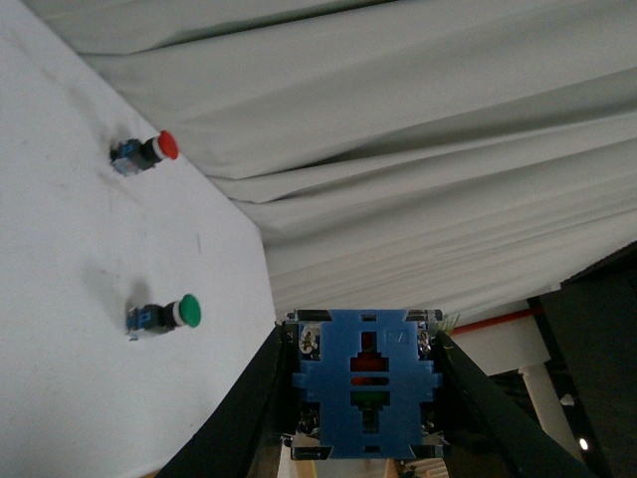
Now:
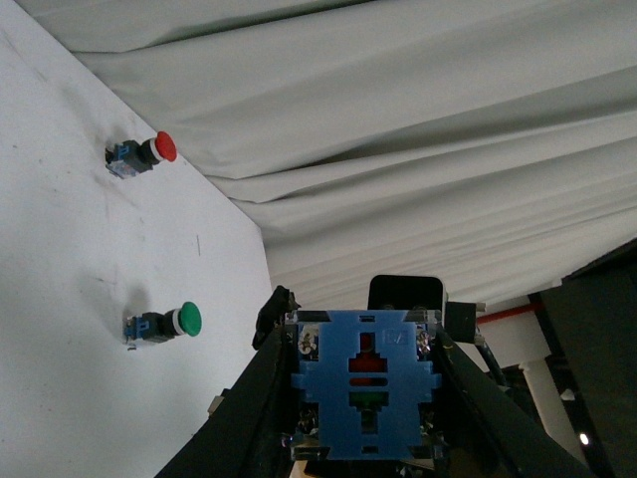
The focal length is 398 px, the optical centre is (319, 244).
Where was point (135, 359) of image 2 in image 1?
[137, 350]
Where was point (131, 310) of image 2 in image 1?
[133, 302]
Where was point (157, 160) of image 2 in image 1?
[159, 159]
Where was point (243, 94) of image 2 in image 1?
[243, 95]
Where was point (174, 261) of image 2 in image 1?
[175, 257]
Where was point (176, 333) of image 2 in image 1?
[176, 324]
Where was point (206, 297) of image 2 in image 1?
[206, 291]
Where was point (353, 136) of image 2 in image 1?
[351, 138]
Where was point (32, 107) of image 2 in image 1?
[41, 105]
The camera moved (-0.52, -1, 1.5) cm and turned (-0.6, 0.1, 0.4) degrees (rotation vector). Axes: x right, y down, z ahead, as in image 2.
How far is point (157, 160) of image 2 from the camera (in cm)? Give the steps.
Same point in image 1: (159, 159)
Lens distortion: small
Corrected for the turn = (159, 159) rotated by (0.6, -0.1, -0.4) degrees = (157, 156)
Shift in y = 156 - 160 = -4 px, too small to triangulate
Estimated depth ~ 48.1 cm
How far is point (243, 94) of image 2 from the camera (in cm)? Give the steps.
Same point in image 1: (243, 95)
Lens distortion: small
Corrected for the turn = (243, 95) rotated by (0.6, -0.1, -0.4) degrees = (241, 91)
Shift in y = 91 - 94 = -3 px, too small to triangulate
Estimated depth ~ 54.8 cm
